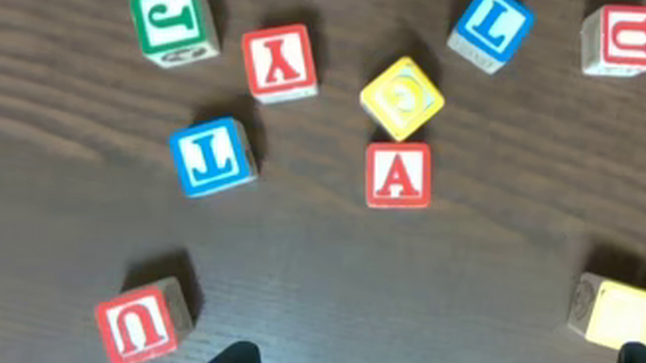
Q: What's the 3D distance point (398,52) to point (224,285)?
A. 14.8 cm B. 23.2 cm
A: A
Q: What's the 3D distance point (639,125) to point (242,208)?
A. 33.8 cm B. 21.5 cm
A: B
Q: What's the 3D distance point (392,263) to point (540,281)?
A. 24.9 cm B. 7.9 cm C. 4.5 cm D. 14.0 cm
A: B
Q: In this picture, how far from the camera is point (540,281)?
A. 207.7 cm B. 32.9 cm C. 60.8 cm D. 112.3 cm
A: B
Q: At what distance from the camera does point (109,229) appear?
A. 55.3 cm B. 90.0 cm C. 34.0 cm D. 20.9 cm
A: C
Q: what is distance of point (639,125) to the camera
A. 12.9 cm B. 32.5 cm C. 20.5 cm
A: B
